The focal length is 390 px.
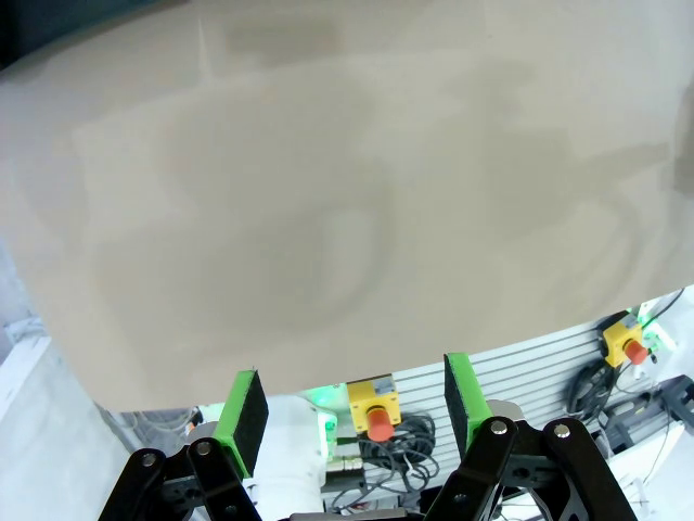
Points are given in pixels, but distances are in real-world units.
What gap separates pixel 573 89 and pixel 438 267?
0.724 feet

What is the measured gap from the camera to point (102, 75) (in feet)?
0.813

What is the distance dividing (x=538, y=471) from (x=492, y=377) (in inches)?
24.02

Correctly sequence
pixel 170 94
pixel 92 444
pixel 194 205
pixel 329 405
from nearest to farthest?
1. pixel 170 94
2. pixel 194 205
3. pixel 329 405
4. pixel 92 444

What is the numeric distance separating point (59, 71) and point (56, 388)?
1.541 m

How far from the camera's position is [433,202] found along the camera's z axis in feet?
1.117

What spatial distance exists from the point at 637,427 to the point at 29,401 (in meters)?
3.435

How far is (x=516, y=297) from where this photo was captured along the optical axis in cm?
40.4

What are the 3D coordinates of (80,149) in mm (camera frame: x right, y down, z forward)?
(-229, -100, 271)

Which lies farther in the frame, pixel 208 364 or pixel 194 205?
pixel 208 364

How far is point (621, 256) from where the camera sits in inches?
15.86

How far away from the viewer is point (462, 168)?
1.081 feet

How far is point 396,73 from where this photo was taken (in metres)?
0.285

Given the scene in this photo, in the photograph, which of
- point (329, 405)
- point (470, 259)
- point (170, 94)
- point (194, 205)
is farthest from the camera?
point (329, 405)

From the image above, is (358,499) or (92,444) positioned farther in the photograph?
(92,444)

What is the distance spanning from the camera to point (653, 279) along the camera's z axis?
43.1cm

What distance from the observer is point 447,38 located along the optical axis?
27.5 centimetres

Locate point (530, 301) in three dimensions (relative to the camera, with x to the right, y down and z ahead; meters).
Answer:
(0.204, 0.039, 0.410)

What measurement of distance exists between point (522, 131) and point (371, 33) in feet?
0.524

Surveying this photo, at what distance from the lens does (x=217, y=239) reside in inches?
12.94

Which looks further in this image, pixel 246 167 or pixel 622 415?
pixel 622 415

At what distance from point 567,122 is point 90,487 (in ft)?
6.382

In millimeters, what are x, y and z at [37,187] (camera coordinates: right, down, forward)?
(-286, -73, 275)
